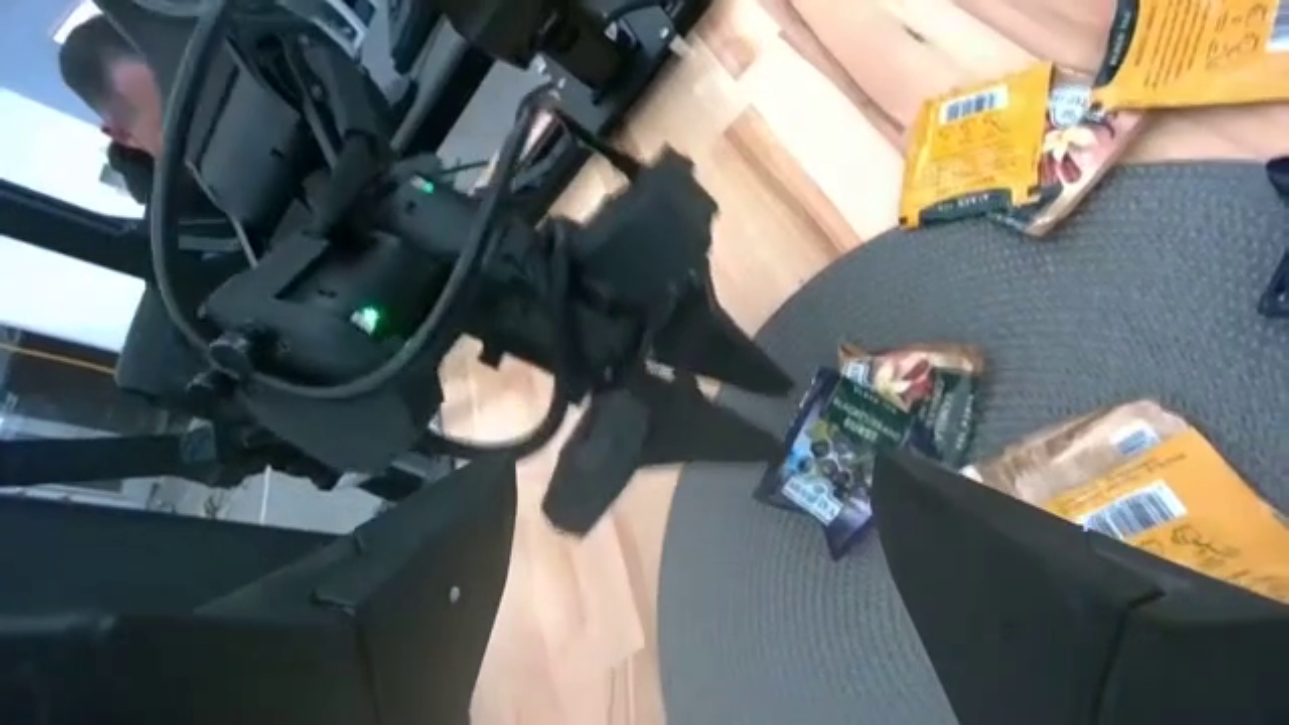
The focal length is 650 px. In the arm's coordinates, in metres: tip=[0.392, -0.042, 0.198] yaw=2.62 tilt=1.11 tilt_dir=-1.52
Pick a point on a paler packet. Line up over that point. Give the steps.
Paler packet: pixel (1197, 53)
Where the gripper would land: (1090, 603)
Gap right in the image ≈ 0.096 m
Gap up in the image ≈ 0.190 m
Image right, in the arm's axes = (cos(yaw), sin(yaw)) = (cos(2.62), sin(2.62)) = (-0.867, 0.498)
Image up, in the arm's axes = (-sin(yaw), cos(yaw)) = (-0.498, -0.867)
Move = gap right × image right + gap up × image up = 0.096 × (-0.867, 0.498) + 0.190 × (-0.498, -0.867) = (-0.178, -0.117) m
Goal = tip + move = (0.392, -0.042) + (-0.178, -0.117) = (0.214, -0.159) m
Distance to move = √((-0.178)² + (-0.117)²) = 0.213 m
Lined up already (within 0.02 m)? 0.213 ≥ 0.02, so no
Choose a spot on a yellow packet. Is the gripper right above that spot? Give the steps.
Yellow packet: pixel (977, 127)
Where the gripper would land: (1090, 603)
Gap right in the image ≈ 0.019 m, after correcting for the viewing angle (in raw pixels, the point is left of the landing spot)
Gap up in the image ≈ 0.214 m
Image right, in the arm's axes = (cos(yaw), sin(yaw)) = (cos(2.62), sin(2.62)) = (-0.867, 0.498)
Image up, in the arm's axes = (-sin(yaw), cos(yaw)) = (-0.498, -0.867)
Move = gap right × image right + gap up × image up = 0.019 × (-0.867, 0.498) + 0.214 × (-0.498, -0.867) = (-0.123, -0.176) m
Goal = tip + move = (0.392, -0.042) + (-0.123, -0.176) = (0.269, -0.218) m
Distance to move = √((-0.123)² + (-0.176)²) = 0.215 m
Lined up (within 0.02 m)? 0.215 ≥ 0.02, so no
